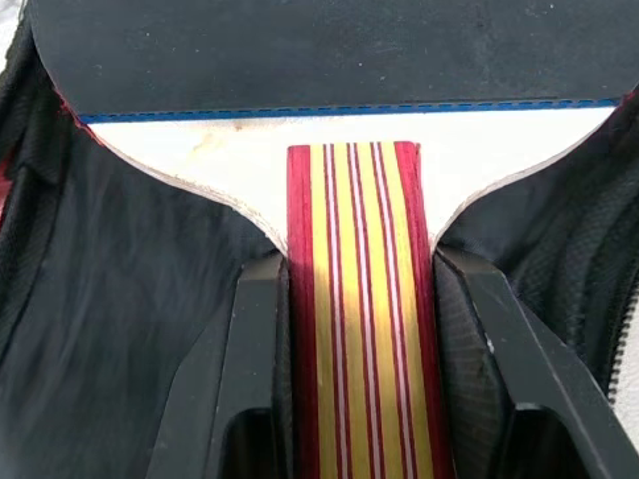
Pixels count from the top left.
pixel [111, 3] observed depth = 11.2cm
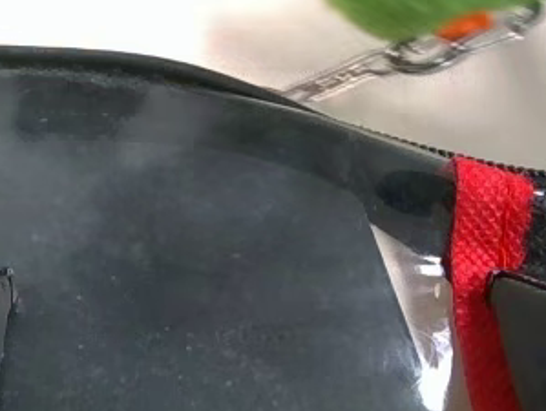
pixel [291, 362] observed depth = 10.7cm
